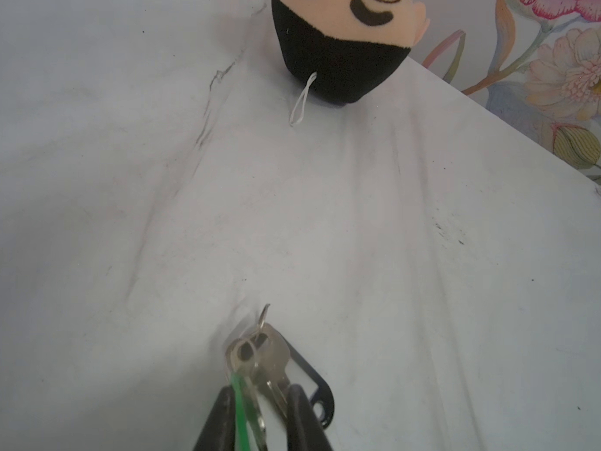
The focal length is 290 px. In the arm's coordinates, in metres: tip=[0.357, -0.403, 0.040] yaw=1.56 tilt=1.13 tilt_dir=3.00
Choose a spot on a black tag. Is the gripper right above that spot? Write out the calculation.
Black tag: pixel (321, 399)
Where the gripper would land: (240, 419)
Offset right in the image ≈ 0.036 m
Offset up in the image ≈ 0.008 m
Image right, in the arm's axes = (cos(yaw), sin(yaw)) = (cos(1.56), sin(1.56)) = (0.011, 1.000)
Image up, in the arm's axes = (-sin(yaw), cos(yaw)) = (-1.000, 0.011)
Move = offset right × image right + offset up × image up = 0.036 × (0.011, 1.000) + 0.008 × (-1.000, 0.011) = (-0.008, 0.036) m
Goal = tip + move = (0.357, -0.403) + (-0.008, 0.036) = (0.349, -0.367) m
Distance to move = √((-0.008)² + 0.036²) = 0.037 m
Lined up (within 0.02 m)? 0.037 ≥ 0.02, so no
